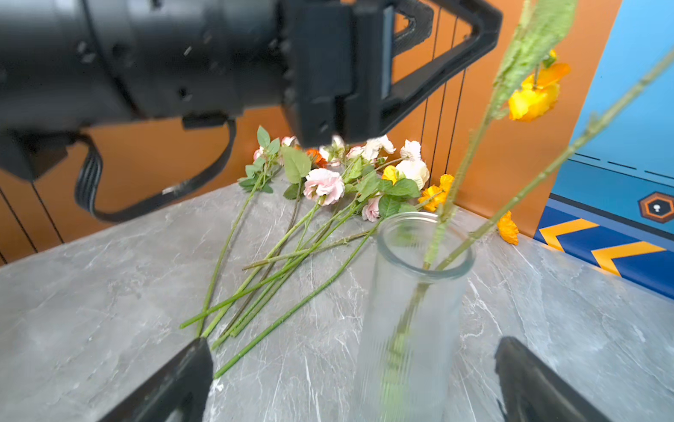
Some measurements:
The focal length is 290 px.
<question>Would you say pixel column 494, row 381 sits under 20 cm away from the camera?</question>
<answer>nope</answer>
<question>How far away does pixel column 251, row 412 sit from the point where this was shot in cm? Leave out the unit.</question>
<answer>30.9</answer>
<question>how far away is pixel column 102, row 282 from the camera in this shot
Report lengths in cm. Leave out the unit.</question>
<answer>45.1</answer>
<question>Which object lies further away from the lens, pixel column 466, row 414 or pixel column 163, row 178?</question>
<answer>pixel column 163, row 178</answer>
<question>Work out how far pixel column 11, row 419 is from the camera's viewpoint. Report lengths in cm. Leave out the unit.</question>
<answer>31.1</answer>
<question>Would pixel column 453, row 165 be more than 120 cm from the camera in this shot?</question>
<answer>nope</answer>
